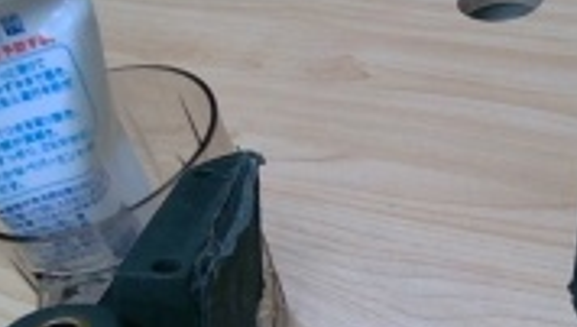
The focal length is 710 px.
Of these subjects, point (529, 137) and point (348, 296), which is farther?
point (529, 137)

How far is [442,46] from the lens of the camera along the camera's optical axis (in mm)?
385

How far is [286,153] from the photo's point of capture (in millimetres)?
349

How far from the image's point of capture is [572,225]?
0.889 feet

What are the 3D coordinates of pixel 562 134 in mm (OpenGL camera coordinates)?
(125, 13, -311)

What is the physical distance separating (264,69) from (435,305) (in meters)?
0.20

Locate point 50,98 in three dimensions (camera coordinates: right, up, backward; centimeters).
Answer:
(-5.7, 1.6, -17.7)

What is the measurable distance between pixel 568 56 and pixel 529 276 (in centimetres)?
14.6

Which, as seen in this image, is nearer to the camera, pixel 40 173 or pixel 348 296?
pixel 40 173

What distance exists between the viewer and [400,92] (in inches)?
14.34

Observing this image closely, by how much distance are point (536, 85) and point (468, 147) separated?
0.06 meters

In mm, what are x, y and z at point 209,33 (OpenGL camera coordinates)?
(-49, 82, -457)

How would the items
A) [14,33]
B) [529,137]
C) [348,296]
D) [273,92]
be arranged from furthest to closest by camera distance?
1. [273,92]
2. [529,137]
3. [348,296]
4. [14,33]

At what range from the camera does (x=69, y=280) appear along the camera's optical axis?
0.19m

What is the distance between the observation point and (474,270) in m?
0.27

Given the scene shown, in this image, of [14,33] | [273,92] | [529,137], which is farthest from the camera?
[273,92]

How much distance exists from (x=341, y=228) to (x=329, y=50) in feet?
0.47

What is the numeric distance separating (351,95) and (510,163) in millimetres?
99

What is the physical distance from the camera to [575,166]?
29.3 cm

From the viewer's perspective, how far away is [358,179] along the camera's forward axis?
0.32 m

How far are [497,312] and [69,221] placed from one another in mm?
151

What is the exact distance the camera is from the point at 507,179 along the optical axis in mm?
298
